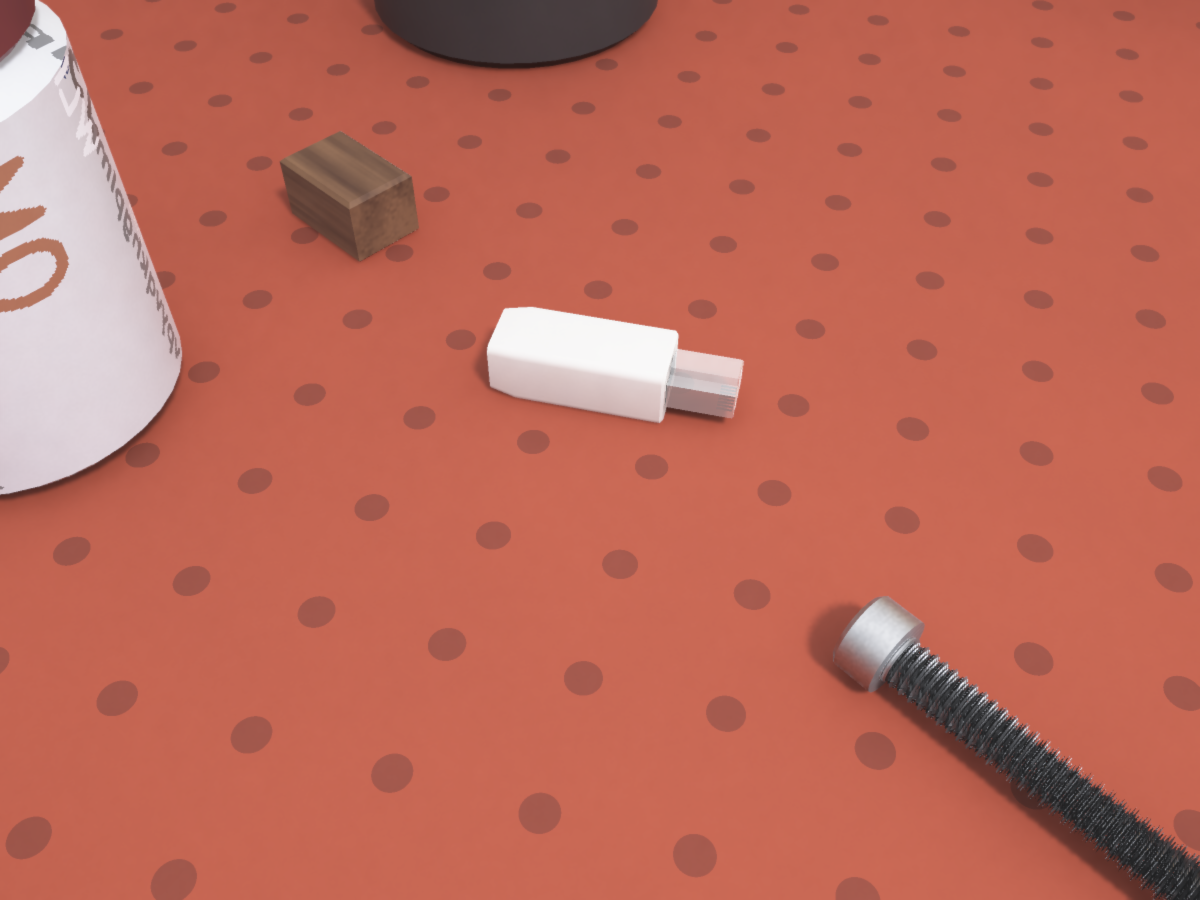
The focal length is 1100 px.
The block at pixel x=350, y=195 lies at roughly 26.6 cm from the camera.
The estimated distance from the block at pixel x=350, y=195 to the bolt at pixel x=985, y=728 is 18.5 cm.
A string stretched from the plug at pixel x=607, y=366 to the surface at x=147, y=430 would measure 10.1 cm.
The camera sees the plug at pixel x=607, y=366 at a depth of 23.2 cm.
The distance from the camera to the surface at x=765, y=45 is 35.1 cm.
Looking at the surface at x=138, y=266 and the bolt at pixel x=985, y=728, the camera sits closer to the bolt at pixel x=985, y=728.
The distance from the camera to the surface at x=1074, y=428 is 24.1 cm.
